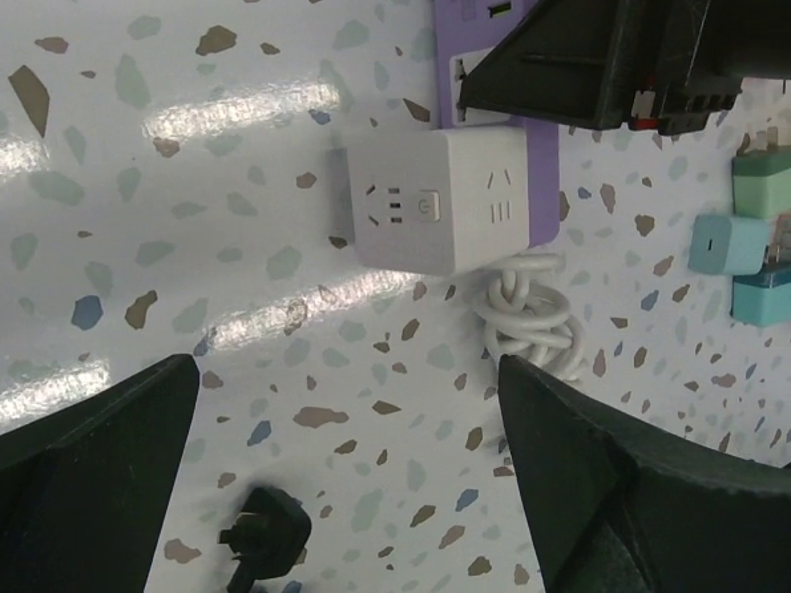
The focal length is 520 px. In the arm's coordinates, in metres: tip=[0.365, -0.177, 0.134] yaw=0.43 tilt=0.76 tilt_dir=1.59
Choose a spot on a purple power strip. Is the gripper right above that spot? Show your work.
Purple power strip: at (467, 28)
Where the gripper would land: (266, 291)
Error right in the picture ≈ 0.091 m
Error up in the picture ≈ 0.127 m
Picture right, in the arm's axes = (cos(yaw), sin(yaw)) = (cos(0.43), sin(0.43)) = (0.909, 0.417)
Picture up, in the arm's axes = (-sin(yaw), cos(yaw)) = (-0.417, 0.909)
Move = error right × picture right + error up × picture up = 0.091 × (0.909, 0.417) + 0.127 × (-0.417, 0.909) = (0.030, 0.153) m
Target = tip + move = (0.365, -0.177) + (0.030, 0.153) = (0.395, -0.024) m
Distance to move = √(0.030² + 0.153²) = 0.156 m
Lined up (within 0.02 m)? 0.156 ≥ 0.02, so no
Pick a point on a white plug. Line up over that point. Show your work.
White plug: at (440, 194)
Where the gripper would land: (266, 291)
Error right in the picture ≈ 0.055 m
Error up in the picture ≈ 0.048 m
Picture right, in the arm's axes = (cos(yaw), sin(yaw)) = (cos(0.43), sin(0.43)) = (0.909, 0.417)
Picture up, in the arm's axes = (-sin(yaw), cos(yaw)) = (-0.417, 0.909)
Move = error right × picture right + error up × picture up = 0.055 × (0.909, 0.417) + 0.048 × (-0.417, 0.909) = (0.030, 0.067) m
Target = tip + move = (0.365, -0.177) + (0.030, 0.067) = (0.395, -0.110) m
Distance to move = √(0.030² + 0.067²) = 0.073 m
Lined up before moving (within 0.02 m)? 0.073 ≥ 0.02, so no
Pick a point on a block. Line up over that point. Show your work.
Block: at (730, 243)
Where the gripper would land: (266, 291)
Error right in the picture ≈ 0.312 m
Error up in the picture ≈ 0.019 m
Picture right, in the arm's axes = (cos(yaw), sin(yaw)) = (cos(0.43), sin(0.43)) = (0.909, 0.417)
Picture up, in the arm's axes = (-sin(yaw), cos(yaw)) = (-0.417, 0.909)
Move = error right × picture right + error up × picture up = 0.312 × (0.909, 0.417) + 0.019 × (-0.417, 0.909) = (0.276, 0.147) m
Target = tip + move = (0.365, -0.177) + (0.276, 0.147) = (0.641, -0.030) m
Distance to move = √(0.276² + 0.147²) = 0.313 m
Lined up before moving (within 0.02 m)? 0.313 ≥ 0.02, so no
